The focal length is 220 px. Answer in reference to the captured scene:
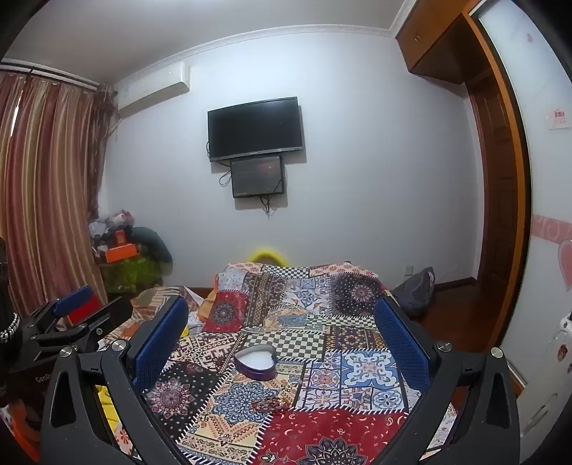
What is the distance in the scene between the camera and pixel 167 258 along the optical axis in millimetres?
1802

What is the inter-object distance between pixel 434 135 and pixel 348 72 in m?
0.89

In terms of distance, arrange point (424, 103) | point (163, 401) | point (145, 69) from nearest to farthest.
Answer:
point (163, 401)
point (424, 103)
point (145, 69)

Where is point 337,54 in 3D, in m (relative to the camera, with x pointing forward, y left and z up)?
(1.345, -0.495, 1.540)

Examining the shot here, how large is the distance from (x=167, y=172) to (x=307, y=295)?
1598 mm

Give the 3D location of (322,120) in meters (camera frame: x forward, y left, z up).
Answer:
(1.496, -0.328, 0.886)

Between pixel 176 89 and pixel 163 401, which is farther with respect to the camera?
pixel 176 89

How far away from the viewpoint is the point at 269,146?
4.985 ft

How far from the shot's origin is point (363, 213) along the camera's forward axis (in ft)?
5.25

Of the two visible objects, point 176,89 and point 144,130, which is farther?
point 144,130

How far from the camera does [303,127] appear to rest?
1.53 meters

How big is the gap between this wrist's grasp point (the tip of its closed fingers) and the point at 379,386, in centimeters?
39.3

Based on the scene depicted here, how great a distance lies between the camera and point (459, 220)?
1486mm

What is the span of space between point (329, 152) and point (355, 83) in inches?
26.19

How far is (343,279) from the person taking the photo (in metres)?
0.95

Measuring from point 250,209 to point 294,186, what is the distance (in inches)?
14.94

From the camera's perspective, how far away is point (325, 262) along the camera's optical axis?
1.71 meters

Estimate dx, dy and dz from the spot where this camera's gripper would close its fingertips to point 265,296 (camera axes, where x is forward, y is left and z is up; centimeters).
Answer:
(75.6, 5.9, -20.9)

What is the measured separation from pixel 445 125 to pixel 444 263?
1.24 meters

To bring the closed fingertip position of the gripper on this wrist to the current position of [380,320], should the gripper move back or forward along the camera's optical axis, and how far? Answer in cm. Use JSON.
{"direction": "back", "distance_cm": 2.2}

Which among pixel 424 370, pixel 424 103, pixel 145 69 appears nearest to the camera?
pixel 424 370

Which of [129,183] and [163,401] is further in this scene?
[129,183]

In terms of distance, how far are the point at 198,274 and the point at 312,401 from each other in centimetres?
172.9

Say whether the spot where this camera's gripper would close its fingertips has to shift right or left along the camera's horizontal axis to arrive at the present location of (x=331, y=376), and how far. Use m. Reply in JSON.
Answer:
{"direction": "right", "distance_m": 0.111}

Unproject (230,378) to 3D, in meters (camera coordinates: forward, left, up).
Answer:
(0.406, 0.108, -0.314)

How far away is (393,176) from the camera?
1.51 m

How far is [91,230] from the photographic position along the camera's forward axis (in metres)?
1.47
